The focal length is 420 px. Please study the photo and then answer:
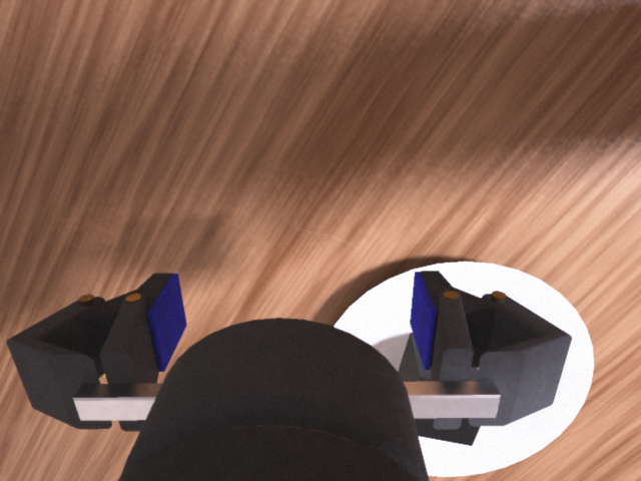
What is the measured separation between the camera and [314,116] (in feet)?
0.758

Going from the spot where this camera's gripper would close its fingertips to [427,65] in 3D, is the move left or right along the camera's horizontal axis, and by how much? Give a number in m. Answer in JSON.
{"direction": "right", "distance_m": 0.064}

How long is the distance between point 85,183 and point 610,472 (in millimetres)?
419

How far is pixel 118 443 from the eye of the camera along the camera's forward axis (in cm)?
33.8

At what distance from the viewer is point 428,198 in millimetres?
245

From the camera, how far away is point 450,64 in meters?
0.217

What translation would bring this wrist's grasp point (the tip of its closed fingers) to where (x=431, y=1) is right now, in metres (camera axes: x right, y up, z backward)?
(0.063, 0.139, -0.047)

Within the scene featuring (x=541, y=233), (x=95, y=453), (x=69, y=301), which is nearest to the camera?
(x=541, y=233)

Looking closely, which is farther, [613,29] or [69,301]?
[69,301]

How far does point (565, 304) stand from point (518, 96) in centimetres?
12.2

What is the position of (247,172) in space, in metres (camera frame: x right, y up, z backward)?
(-0.042, 0.039, -0.246)

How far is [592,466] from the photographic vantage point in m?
0.316

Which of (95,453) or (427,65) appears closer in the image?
(427,65)

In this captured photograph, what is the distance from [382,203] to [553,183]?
0.095 metres

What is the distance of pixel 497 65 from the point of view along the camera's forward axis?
0.216m

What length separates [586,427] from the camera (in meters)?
0.302

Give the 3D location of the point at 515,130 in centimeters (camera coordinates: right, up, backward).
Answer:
(10.5, 5.9, -22.7)

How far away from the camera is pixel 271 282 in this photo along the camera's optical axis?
27.3 centimetres

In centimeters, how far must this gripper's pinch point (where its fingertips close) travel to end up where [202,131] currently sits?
12.8

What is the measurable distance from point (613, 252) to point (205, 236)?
245mm

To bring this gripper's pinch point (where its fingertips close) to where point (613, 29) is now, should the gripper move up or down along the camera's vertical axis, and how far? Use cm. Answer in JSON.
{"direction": "up", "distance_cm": 12.5}

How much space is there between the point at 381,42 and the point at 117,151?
159mm

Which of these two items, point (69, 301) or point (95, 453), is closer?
point (69, 301)

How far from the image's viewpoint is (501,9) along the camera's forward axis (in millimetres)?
206

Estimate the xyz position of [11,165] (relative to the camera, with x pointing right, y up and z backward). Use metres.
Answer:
(-0.185, 0.045, -0.253)

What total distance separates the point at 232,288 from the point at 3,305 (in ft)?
0.538

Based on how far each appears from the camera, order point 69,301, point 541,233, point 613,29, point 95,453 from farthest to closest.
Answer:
point 95,453 → point 69,301 → point 541,233 → point 613,29
